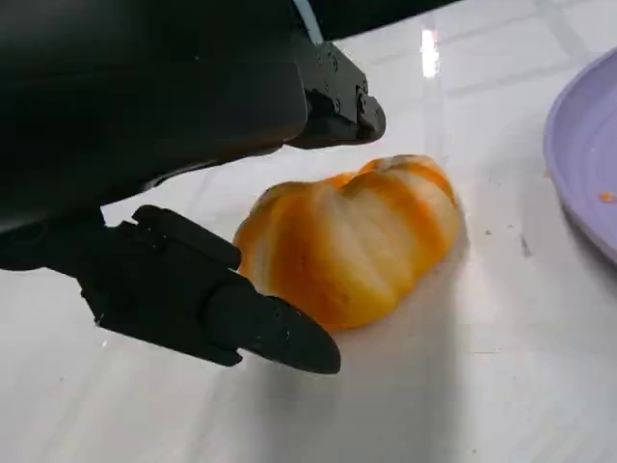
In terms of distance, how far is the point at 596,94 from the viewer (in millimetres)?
176

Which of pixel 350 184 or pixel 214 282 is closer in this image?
pixel 214 282

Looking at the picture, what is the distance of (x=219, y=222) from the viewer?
0.259 m

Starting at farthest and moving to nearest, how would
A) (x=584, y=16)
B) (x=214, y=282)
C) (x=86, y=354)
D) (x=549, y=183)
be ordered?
1. (x=584, y=16)
2. (x=86, y=354)
3. (x=549, y=183)
4. (x=214, y=282)

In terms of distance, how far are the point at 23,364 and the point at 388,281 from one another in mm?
234

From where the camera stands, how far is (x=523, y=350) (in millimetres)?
129

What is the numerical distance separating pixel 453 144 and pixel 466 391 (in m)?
0.144

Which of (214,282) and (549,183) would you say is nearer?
(214,282)

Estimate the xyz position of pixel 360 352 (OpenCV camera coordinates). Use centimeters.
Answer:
(1.9, 4.8, 15.2)

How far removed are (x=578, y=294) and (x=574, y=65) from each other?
17.0 centimetres

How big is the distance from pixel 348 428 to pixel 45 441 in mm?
154

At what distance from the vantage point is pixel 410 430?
4.94 inches

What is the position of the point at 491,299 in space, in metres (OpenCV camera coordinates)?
(0.069, 0.026, 0.146)

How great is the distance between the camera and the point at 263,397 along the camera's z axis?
155 mm

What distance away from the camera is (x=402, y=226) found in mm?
152

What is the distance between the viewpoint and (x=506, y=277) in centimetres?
15.1

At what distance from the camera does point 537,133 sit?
20.1 centimetres

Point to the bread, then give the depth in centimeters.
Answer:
[356, 237], 14.5 centimeters
